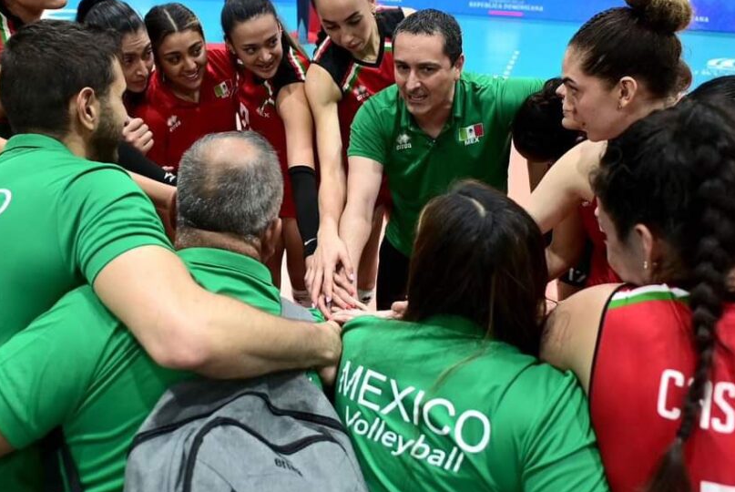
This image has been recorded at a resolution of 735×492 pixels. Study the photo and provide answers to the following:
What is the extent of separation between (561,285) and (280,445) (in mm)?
1970

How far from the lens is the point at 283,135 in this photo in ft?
12.0

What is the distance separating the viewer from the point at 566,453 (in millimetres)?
1346

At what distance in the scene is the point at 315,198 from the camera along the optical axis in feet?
10.2

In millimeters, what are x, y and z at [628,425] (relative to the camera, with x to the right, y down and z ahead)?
(478, 327, 1347)

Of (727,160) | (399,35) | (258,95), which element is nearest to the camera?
(727,160)

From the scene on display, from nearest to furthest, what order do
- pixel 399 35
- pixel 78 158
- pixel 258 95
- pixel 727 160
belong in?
pixel 727 160 → pixel 78 158 → pixel 399 35 → pixel 258 95

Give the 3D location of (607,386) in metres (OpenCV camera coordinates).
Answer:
(0.45, 0.26, 1.37)

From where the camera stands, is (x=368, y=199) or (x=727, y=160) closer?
(x=727, y=160)

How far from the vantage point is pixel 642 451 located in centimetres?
134

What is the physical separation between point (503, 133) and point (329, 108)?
0.80 metres

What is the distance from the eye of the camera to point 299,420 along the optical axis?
150 centimetres

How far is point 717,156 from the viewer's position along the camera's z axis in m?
1.35

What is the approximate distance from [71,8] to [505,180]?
12550mm

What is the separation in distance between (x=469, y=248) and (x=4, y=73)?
1.24 meters

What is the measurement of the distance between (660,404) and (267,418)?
75cm

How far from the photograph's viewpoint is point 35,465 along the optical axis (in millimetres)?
1522

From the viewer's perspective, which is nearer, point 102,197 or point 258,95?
point 102,197

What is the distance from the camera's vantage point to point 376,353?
62.0 inches

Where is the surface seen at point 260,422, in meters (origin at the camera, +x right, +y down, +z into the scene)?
(-0.21, 0.35, 1.45)

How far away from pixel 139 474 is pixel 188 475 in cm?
10

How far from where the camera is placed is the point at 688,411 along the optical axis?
50.3 inches

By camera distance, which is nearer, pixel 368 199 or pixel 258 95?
pixel 368 199
